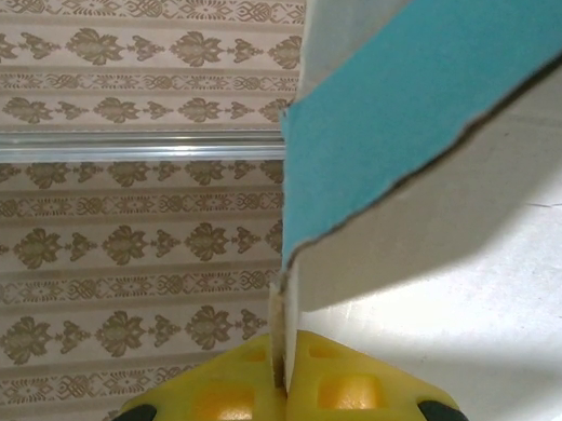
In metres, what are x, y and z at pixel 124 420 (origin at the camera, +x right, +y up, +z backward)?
(-0.023, -0.030, -0.061)

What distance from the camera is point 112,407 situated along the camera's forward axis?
2.005 feet

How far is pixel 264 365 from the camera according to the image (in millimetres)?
79

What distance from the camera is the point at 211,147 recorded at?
76.4 centimetres

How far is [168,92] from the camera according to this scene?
655 millimetres

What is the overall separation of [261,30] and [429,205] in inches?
19.78

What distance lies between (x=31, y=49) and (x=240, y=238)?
413mm

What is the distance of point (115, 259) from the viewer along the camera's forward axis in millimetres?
689

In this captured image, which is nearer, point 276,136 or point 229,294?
point 229,294

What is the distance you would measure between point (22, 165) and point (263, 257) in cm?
44.7

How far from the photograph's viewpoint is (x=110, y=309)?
0.660m

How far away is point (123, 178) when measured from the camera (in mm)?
742

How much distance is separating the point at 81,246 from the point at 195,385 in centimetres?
69.2

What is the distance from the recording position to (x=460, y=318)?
0.397ft

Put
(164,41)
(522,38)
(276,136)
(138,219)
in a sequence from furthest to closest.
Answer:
(276,136)
(138,219)
(164,41)
(522,38)

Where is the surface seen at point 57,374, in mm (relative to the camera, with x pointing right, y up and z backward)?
(-326, -238, -617)

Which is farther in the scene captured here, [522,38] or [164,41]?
[164,41]

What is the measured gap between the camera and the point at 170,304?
67.5cm

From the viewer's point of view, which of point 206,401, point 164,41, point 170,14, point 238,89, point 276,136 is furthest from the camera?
point 276,136

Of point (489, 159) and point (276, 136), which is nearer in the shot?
point (489, 159)

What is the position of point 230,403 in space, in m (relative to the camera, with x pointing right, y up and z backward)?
(-0.009, -0.033, -0.073)

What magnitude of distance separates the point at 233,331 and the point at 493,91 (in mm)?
615

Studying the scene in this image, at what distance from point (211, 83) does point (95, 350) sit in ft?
1.445
